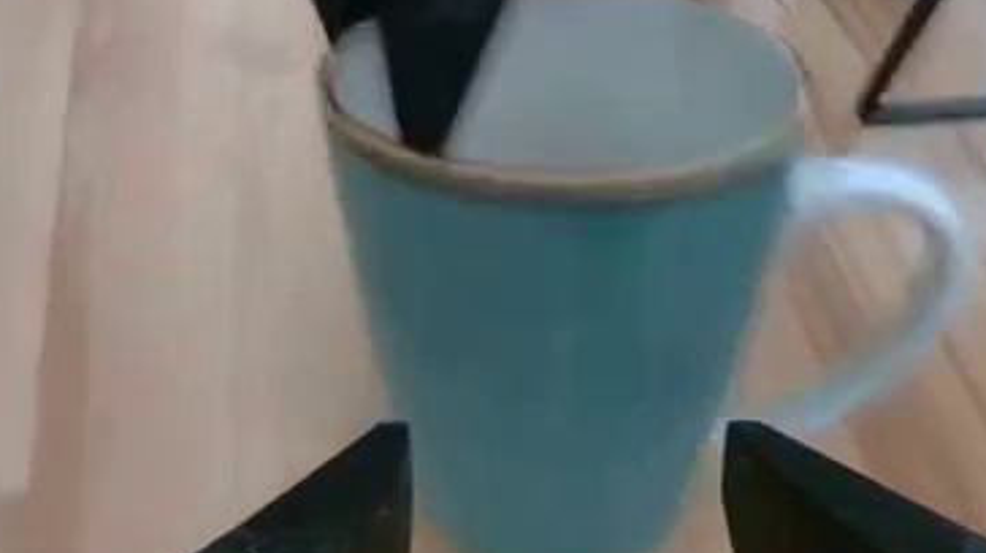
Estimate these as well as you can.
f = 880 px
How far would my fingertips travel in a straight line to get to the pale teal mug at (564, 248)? 4.8 cm
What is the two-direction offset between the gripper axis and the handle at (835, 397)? right: 9.7 cm, down: 7.0 cm
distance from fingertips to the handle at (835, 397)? 19.5 cm
